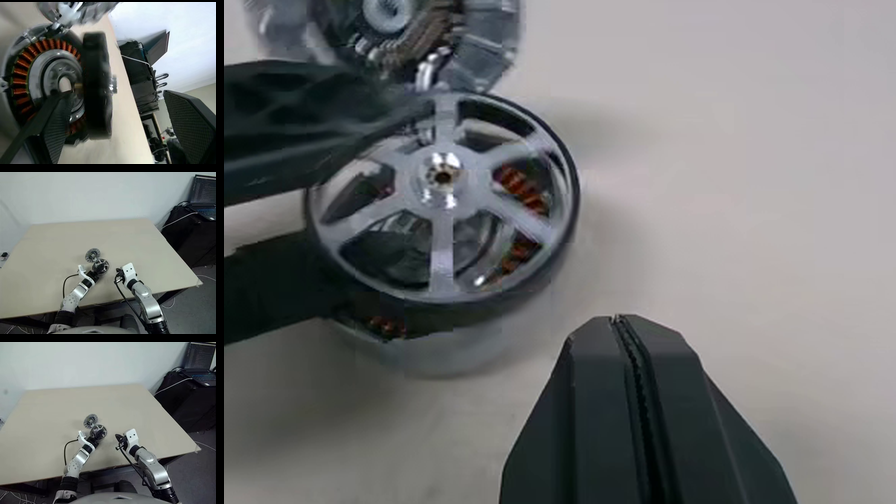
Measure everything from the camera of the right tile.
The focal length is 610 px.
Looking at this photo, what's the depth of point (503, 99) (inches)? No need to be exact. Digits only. 7
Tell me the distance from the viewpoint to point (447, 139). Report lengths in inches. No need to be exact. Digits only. 7
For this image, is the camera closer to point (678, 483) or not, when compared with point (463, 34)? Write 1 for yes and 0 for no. 1
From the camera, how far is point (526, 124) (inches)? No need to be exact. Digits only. 7
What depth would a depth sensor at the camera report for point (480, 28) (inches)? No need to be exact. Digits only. 7
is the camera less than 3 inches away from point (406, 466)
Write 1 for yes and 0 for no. 0
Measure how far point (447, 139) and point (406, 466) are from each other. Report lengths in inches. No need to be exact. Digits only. 4
